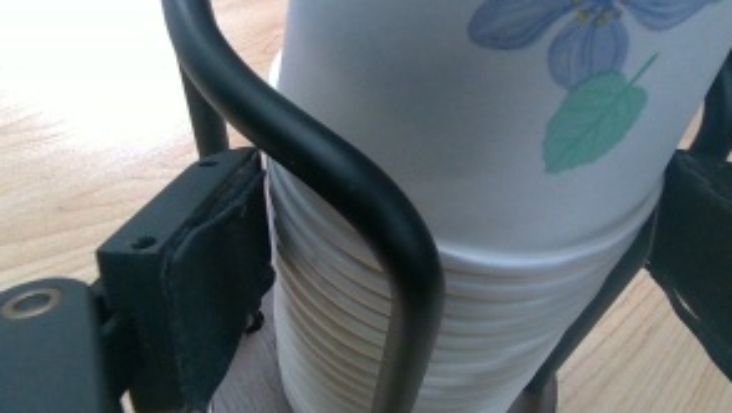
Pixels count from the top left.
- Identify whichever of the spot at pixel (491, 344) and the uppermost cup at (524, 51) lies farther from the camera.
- the spot at pixel (491, 344)
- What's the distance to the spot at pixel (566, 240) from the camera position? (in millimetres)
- 67 millimetres
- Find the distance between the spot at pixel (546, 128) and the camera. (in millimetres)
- 55 millimetres
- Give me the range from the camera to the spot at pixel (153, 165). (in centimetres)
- 23.3 centimetres
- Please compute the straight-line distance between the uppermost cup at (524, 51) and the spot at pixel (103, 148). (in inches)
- 8.9 inches
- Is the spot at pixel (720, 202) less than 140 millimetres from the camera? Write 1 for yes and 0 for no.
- 1
